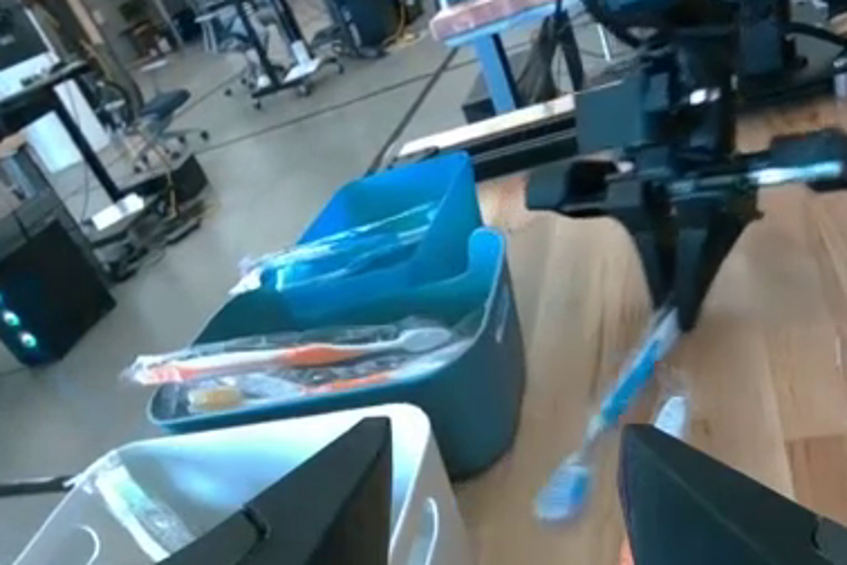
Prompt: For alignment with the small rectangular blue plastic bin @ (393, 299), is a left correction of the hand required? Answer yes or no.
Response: Yes.

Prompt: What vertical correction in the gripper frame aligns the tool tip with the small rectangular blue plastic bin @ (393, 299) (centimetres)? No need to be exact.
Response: 8 centimetres down.

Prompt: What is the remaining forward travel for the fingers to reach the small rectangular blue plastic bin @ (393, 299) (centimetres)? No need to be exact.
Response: 36 centimetres.

